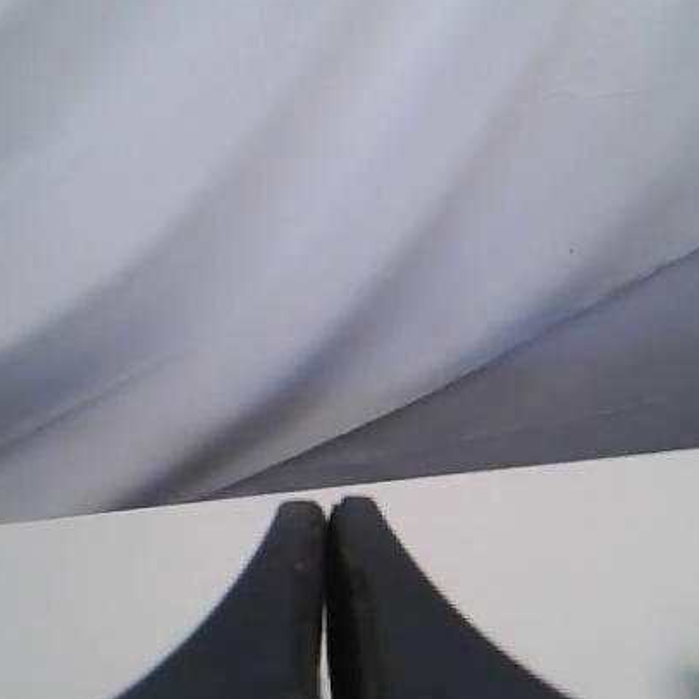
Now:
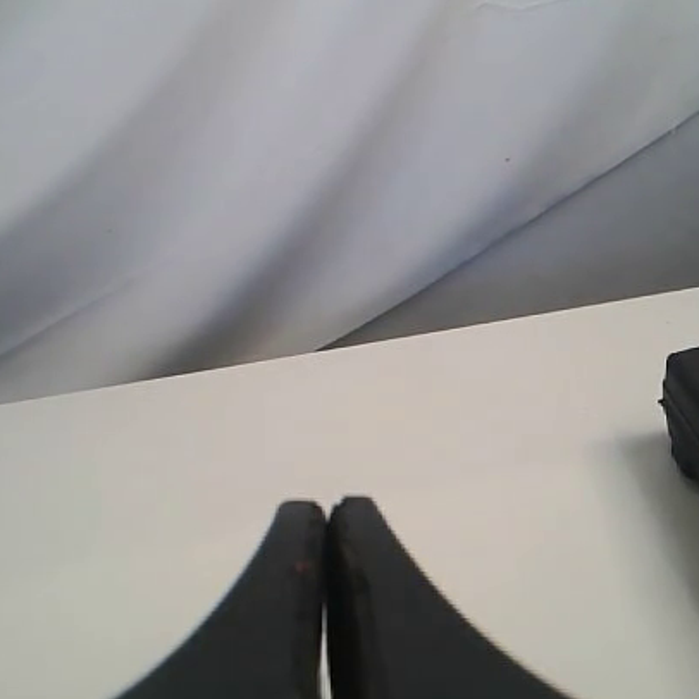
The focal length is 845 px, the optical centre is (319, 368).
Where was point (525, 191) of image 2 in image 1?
[589, 281]
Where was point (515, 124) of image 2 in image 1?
[582, 218]
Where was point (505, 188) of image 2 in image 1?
[568, 278]
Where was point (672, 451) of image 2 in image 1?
out of view
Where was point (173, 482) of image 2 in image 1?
hidden
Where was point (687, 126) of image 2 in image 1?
out of view
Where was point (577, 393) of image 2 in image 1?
[642, 591]
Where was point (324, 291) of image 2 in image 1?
[378, 370]
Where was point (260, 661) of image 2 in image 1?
on the gripper
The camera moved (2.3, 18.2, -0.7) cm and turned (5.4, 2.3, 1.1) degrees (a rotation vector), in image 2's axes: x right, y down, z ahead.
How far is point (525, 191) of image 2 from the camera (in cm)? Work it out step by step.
Match in image 1: (589, 281)
Lens distortion: small
With the camera's turn undone = (589, 281) rotated by (-5.4, -2.3, -1.1) degrees = (550, 357)
Disparity in y = 357 - 191 = 166 px
Pixels from centre = 357 - 368 = -11 px
Depth = (focal length × move down - pixels from centre × move ahead) / disparity = (845 × 18.2 - (-11) × (-0.7)) / 166 = (15379 - 7.7) / 166 = 15371.3 / 166 = 92.6 cm
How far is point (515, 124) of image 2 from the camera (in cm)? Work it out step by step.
Match in image 1: (582, 218)
Lens distortion: small
With the camera's turn undone = (582, 218) rotated by (-5.4, -2.3, -1.1) degrees = (540, 296)
Disparity in y = 296 - 124 = 172 px
Pixels from centre = 296 - 368 = -72 px
Depth = (focal length × move down - pixels from centre × move ahead) / disparity = (845 × 18.2 - (-72) × (-0.7)) / 172 = (15379 - 50.4) / 172 = 15328.6 / 172 = 89.1 cm
